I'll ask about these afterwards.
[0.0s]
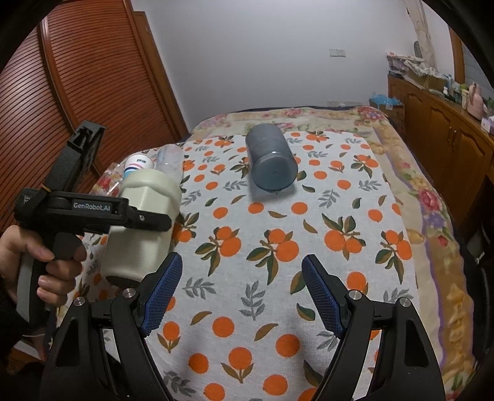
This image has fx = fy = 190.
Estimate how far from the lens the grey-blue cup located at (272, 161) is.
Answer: 9.0 inches
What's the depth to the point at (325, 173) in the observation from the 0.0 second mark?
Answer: 10.6 inches
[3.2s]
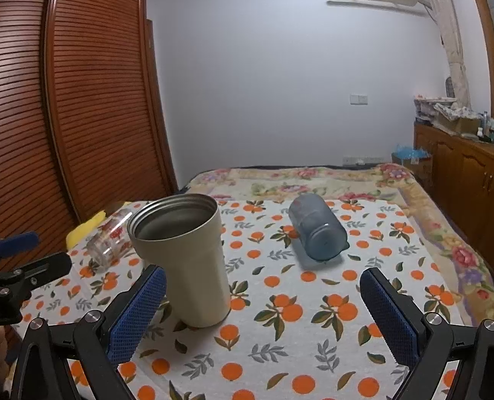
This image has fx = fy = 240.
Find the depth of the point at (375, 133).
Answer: 77.1 inches
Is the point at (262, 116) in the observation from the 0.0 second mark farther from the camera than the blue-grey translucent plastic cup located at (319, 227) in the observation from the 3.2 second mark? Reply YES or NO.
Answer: YES
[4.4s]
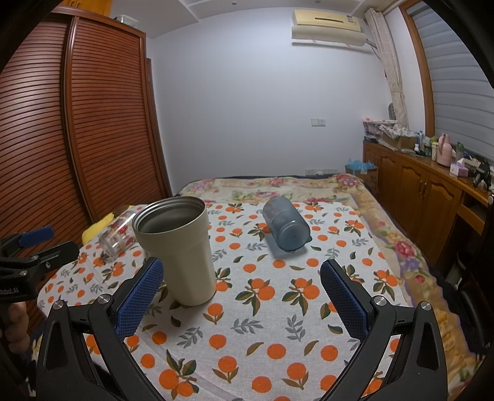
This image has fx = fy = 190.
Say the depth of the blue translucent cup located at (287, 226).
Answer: 11.8 inches
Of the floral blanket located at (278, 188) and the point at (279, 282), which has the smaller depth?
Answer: the point at (279, 282)
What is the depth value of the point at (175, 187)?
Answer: 100.9 inches
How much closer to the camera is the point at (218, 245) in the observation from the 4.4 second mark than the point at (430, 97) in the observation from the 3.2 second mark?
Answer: 49.6 inches
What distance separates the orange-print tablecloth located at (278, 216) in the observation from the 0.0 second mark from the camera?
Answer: 9.1 inches
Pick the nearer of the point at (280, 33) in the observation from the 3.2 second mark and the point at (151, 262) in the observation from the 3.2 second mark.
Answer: the point at (151, 262) in the observation from the 3.2 second mark
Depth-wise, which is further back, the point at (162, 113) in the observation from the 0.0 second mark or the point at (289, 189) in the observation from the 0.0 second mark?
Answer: the point at (162, 113) in the observation from the 0.0 second mark
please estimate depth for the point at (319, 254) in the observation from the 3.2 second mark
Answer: 12.1 inches
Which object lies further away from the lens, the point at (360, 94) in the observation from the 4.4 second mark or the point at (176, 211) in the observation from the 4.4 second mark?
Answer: the point at (360, 94) in the observation from the 4.4 second mark
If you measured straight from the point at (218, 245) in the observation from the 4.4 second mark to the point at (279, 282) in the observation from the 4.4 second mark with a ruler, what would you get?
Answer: 5.8 inches
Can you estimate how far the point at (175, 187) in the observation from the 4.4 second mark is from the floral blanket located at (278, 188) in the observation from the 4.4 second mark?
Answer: 68.0 inches
